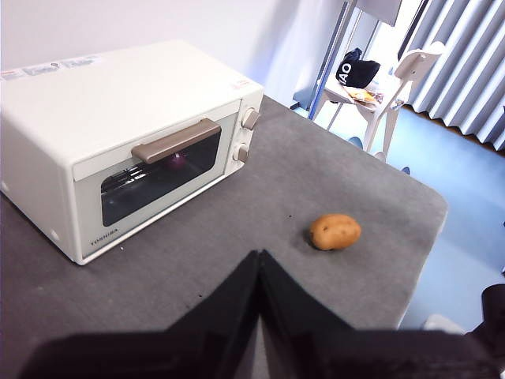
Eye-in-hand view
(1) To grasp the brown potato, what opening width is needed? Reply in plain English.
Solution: To grasp the brown potato, the gripper must open about 0.061 metres.
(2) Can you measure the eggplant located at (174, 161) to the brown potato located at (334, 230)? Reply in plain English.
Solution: The distance from the eggplant to the brown potato is 0.289 metres.
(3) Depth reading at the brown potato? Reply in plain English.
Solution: The brown potato is at a depth of 0.611 metres.
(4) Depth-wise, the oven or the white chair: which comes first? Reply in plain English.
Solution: Of the oven and the white chair, the camera is closer to the oven.
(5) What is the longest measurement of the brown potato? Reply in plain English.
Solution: The actual length of the brown potato is close to 0.090 metres.
